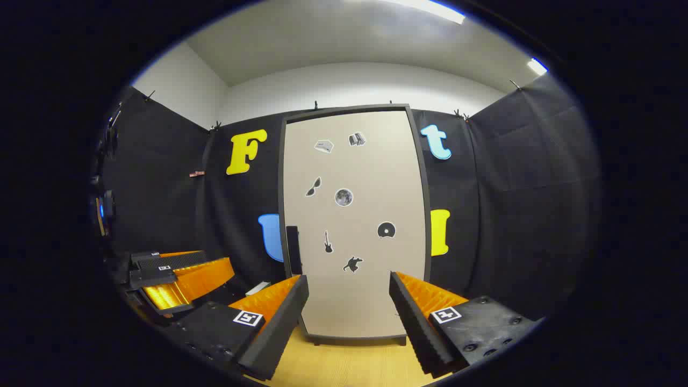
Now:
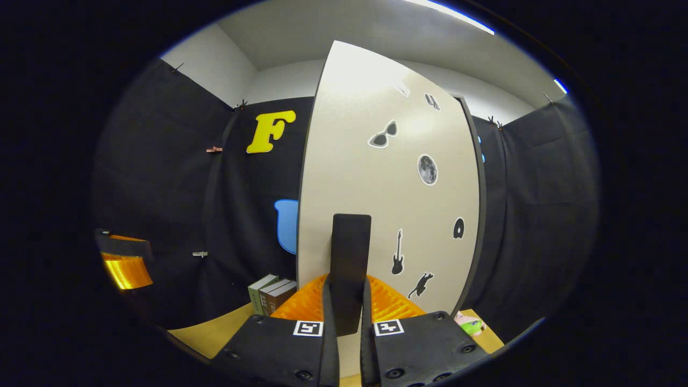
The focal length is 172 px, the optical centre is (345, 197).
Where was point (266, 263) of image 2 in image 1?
[258, 272]
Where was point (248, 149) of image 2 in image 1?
[228, 171]
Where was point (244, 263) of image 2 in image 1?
[239, 274]
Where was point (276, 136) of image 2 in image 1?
[251, 156]
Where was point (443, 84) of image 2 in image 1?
[410, 83]
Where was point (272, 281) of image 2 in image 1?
[265, 286]
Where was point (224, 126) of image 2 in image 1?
[202, 150]
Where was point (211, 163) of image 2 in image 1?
[196, 187]
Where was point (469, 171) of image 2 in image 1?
[403, 186]
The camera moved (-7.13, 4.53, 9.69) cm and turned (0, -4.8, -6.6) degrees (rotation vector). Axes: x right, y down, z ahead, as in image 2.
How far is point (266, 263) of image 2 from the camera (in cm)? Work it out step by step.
Match in image 1: (258, 272)
Lens distortion: too large to triangulate
Depth by eye ≈ 73.2 cm
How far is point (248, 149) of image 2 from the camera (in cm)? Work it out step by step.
Match in image 1: (228, 171)
Lens distortion: too large to triangulate
Depth by eye ≈ 81.2 cm
